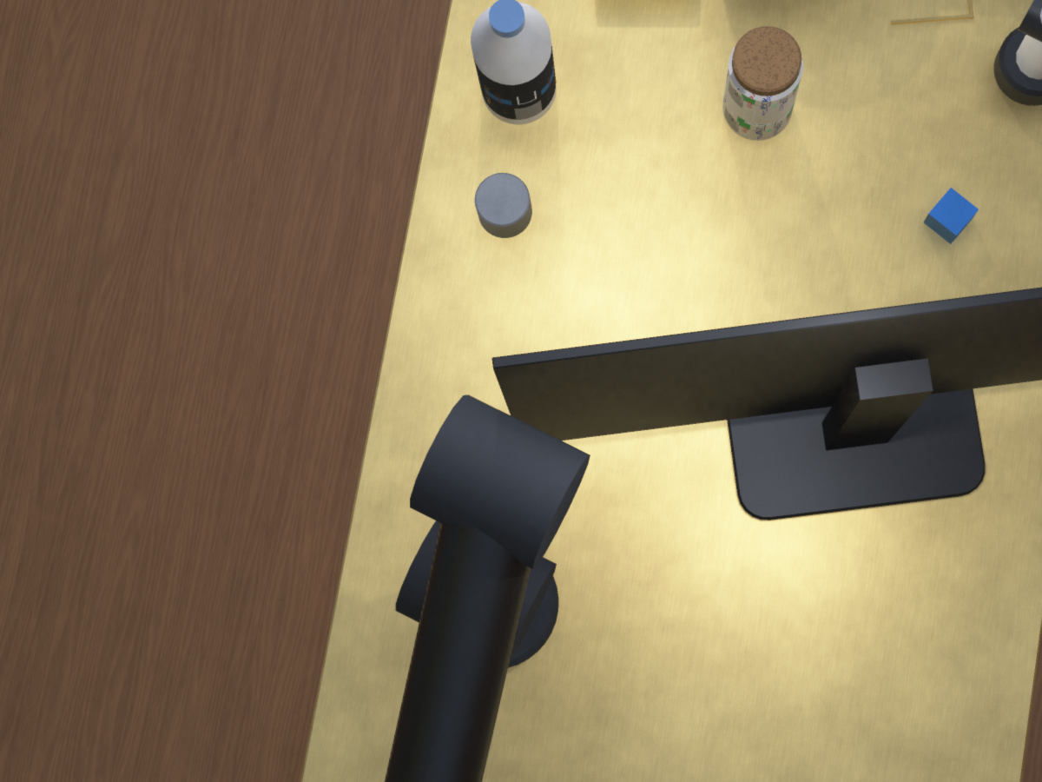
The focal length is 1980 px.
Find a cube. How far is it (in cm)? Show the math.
Location: (951, 215)
Edge pixels: (937, 232), (964, 198)
Apparent size = sqrt((964 - 937)**2 + (232 - 198)**2) = 43 px
Physical size ~ 3.8 cm
Depth = focal length * physical size / apparent size = 1980 * 3.8 / 43 = 175.0 cm
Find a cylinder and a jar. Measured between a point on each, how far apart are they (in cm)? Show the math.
Cylinder: pixel (504, 205), depth ~ 178.2 cm
Jar: pixel (761, 82), depth ~ 169.1 cm
Offset across the image ~ 24.0 cm
Depth offset = 178.2 - 169.1 = 9.1 cm
Straight-line distance = sqrt(offset across the image**2 + depth offset**2) = sqrt(24.0**2 + 9.1**2) = 25.7 cm
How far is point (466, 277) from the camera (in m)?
1.819
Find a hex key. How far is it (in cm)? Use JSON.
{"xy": [938, 17], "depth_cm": 183.3}
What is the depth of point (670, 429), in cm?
178.5
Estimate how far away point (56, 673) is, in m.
2.670
